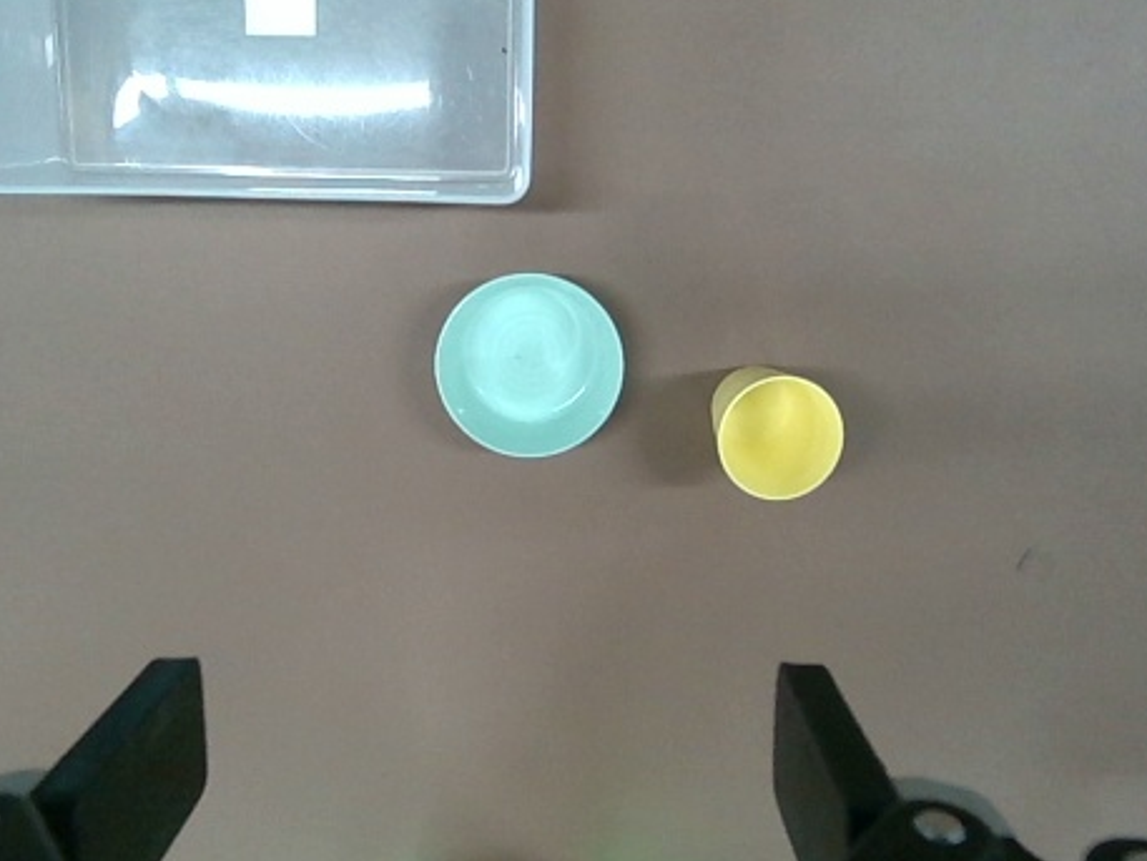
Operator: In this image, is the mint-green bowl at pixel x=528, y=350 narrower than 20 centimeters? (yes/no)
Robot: yes
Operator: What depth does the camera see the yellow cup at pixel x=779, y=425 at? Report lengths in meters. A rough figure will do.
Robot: Roughly 0.64 meters.
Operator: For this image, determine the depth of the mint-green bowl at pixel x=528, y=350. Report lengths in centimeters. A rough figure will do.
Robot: Approximately 66 centimeters.
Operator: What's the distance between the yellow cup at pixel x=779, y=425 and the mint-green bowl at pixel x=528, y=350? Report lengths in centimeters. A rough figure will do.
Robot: Looks like 17 centimeters.
